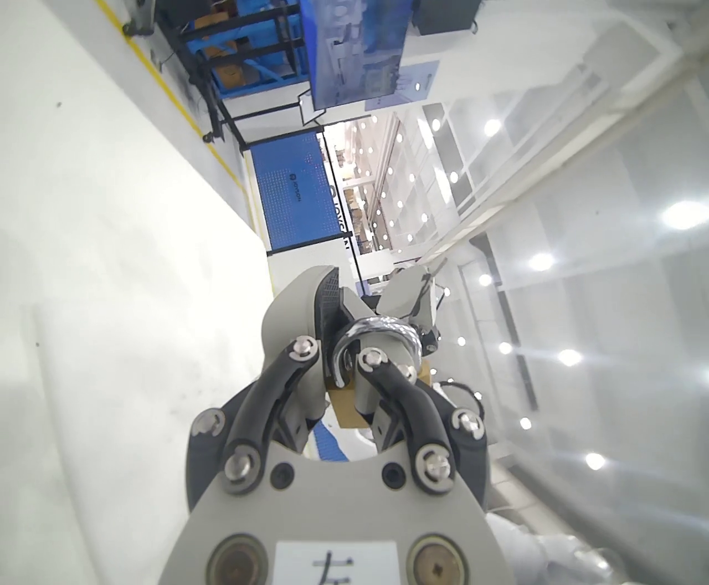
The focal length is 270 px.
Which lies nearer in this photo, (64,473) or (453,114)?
(64,473)

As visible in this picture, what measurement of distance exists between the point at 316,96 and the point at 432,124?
19.187 ft

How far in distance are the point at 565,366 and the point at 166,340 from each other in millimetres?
8178

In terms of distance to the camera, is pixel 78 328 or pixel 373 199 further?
pixel 373 199

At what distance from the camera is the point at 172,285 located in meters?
0.288

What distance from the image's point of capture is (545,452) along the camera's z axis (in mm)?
6653

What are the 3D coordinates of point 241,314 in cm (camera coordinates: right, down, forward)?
(-18.2, 3.8, 47.0)

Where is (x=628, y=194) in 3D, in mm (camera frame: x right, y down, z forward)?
(5365, -1864, 4555)

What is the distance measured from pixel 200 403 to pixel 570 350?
314.15 inches

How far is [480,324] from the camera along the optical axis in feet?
25.178

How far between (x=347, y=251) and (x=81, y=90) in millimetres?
3198

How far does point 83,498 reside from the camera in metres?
0.146

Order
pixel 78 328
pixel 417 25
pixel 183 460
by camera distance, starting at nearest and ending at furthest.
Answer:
pixel 78 328
pixel 183 460
pixel 417 25

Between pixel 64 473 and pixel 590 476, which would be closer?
pixel 64 473

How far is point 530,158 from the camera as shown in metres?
5.286

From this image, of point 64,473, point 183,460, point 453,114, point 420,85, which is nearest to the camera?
point 64,473

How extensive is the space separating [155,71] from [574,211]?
24.069ft

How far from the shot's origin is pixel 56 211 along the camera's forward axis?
0.167 meters

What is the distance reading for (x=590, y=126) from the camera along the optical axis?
4.230m

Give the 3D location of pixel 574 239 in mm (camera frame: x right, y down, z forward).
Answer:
(5048, -1187, 5574)

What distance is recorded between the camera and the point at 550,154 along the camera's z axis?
4.956 meters

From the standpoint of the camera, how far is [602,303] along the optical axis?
5.286 m

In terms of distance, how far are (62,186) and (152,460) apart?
0.222m
